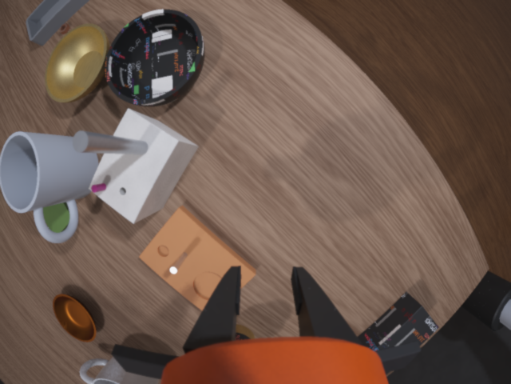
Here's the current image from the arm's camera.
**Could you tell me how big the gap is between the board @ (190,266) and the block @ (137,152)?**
13 mm

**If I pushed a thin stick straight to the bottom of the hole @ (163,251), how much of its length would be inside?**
3 mm

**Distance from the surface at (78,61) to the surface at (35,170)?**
132 mm

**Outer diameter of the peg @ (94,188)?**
6 mm

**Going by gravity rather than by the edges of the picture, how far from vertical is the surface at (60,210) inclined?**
90°

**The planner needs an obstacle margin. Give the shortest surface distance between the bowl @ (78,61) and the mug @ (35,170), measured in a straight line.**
33 mm

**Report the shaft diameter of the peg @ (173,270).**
6 mm

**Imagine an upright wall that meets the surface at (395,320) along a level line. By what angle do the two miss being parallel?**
0°

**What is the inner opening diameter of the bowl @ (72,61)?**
82 mm

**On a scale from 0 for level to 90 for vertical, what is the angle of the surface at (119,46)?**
85°

